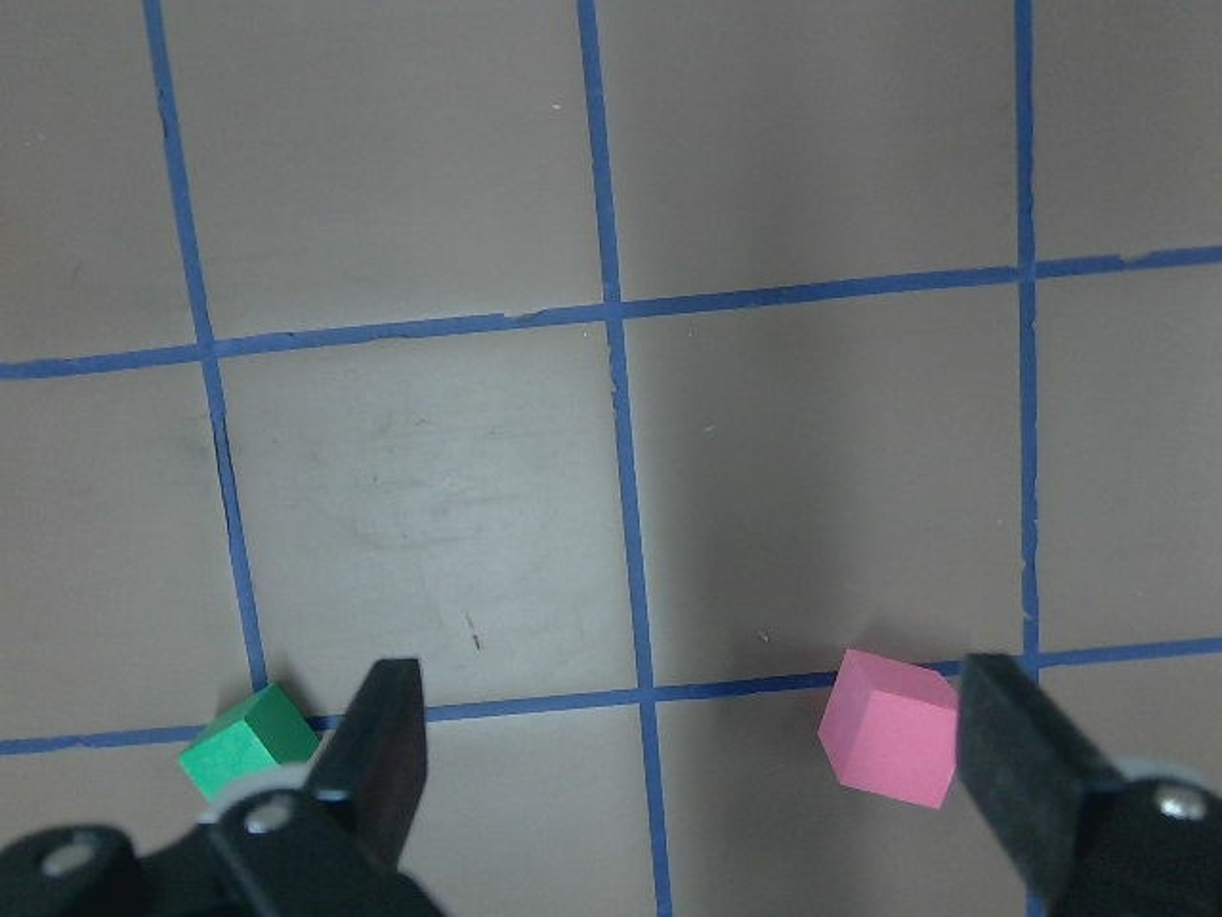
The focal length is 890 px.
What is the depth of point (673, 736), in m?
0.563
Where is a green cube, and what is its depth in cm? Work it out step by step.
Position in the image: (247, 744)
Edge pixels: (224, 711), (262, 770)
Span in the image = √((262 - 224)² + (770 - 711)²) = 70 px
Actual span ≈ 4.3 cm
Depth = focal length × actual span / span in the image = 890 × 4.3 / 70 = 54.7 cm
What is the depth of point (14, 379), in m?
0.521
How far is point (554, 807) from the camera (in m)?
0.571
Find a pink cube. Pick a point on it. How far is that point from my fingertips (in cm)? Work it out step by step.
Where the fingertips would meet: pixel (690, 672), depth ≈ 15.9 cm
Pink cube: pixel (892, 726), depth ≈ 49.1 cm
Forward = object depth - fingertip depth = 49.1 - 15.9 = 33.2 cm
Right of the fingertips ≈ 13.5 cm
Down from the fingertips ≈ 11.1 cm
Straight-line distance = √(forward² + right² + down²) = √(33.2² + 13.5² + 11.1²) = 37.5 cm
